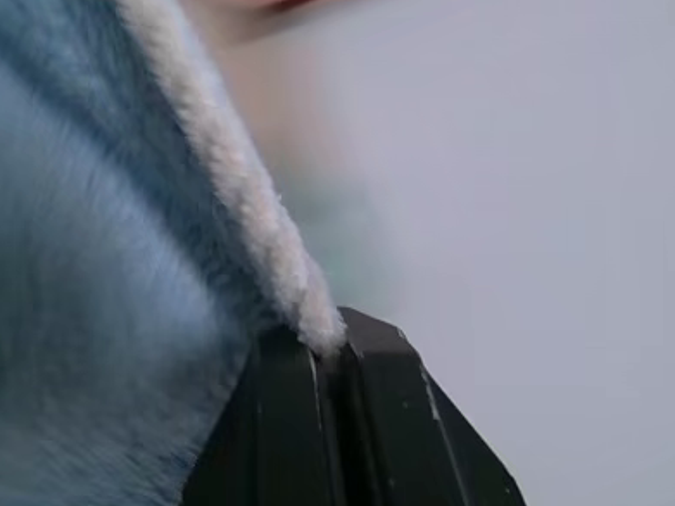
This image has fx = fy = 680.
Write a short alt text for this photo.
Close-up of a black gripper pinching the pale edge of a fuzzy blue cloth against a blurry, light background.
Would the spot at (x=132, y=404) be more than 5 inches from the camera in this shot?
No.
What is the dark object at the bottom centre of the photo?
It is a black two-jawed gripper with worn, scratched edges.
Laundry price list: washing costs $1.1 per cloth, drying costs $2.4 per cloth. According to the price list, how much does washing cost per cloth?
Washing costs $1.1 per cloth.
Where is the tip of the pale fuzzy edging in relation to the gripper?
Between the gripper's jaws
